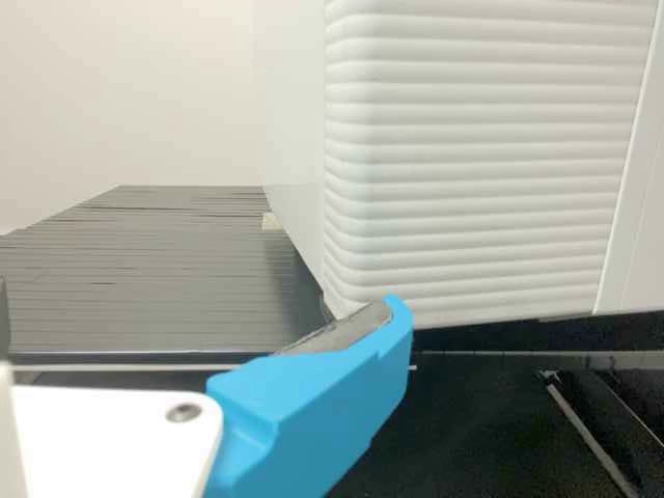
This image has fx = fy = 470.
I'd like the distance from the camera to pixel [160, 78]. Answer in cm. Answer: About 83.4 cm.
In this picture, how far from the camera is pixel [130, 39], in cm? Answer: About 81.4 cm.
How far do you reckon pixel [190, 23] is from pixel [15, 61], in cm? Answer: About 31.4 cm.
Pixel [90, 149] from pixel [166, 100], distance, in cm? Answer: About 17.1 cm.
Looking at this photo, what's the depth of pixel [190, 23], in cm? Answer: About 80.8 cm.
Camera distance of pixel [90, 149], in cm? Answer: About 86.6 cm.
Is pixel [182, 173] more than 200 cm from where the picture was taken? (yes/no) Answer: No.
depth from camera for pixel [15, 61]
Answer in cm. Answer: About 81.2 cm.
